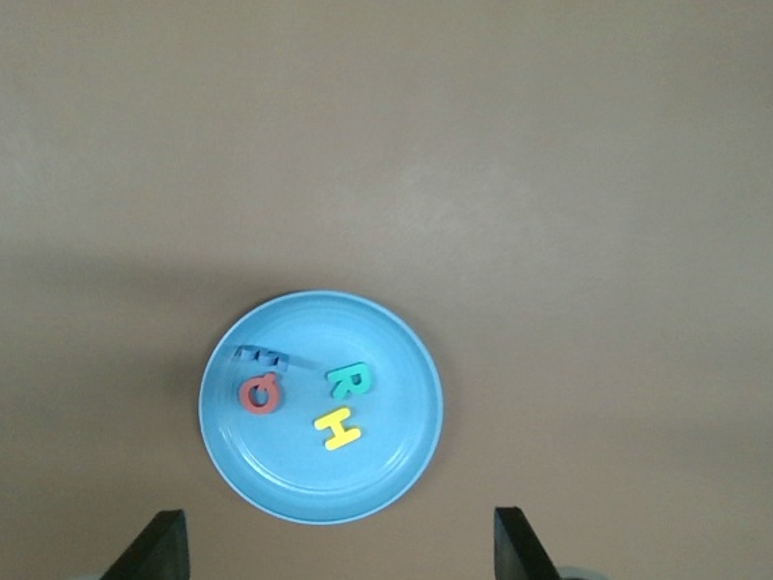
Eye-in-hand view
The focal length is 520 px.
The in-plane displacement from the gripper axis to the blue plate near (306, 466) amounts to 2 inches left and 4 inches down.
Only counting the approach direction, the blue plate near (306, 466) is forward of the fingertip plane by 11 inches.
